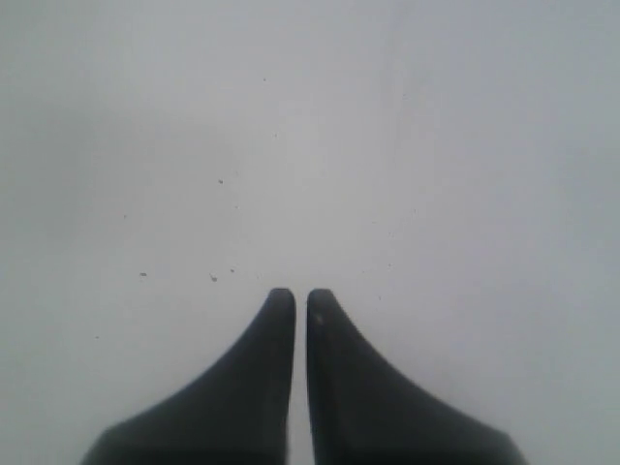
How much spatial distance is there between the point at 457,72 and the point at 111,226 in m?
0.492

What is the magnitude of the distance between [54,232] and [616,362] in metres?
0.790

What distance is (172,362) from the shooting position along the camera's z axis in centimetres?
64.3

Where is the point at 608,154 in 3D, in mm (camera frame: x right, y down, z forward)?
(413, -78, 661)

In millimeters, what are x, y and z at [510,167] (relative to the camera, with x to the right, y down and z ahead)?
(278, -60, 661)

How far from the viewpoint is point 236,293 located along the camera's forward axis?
25.57 inches

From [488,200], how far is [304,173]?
25.9 cm

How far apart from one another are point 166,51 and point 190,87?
51mm

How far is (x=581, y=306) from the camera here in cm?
68.3

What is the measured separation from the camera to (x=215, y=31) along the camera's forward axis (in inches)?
23.50

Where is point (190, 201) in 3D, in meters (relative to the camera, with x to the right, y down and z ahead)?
(-0.155, -0.013, 0.627)

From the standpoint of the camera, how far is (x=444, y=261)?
673 mm

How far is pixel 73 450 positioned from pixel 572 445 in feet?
2.243

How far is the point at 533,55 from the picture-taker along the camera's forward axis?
0.625 metres

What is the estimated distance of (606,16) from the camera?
619 millimetres

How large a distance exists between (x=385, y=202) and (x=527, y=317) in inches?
10.30

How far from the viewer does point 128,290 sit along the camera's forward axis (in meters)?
0.630

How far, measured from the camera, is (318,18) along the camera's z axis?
60.0 centimetres
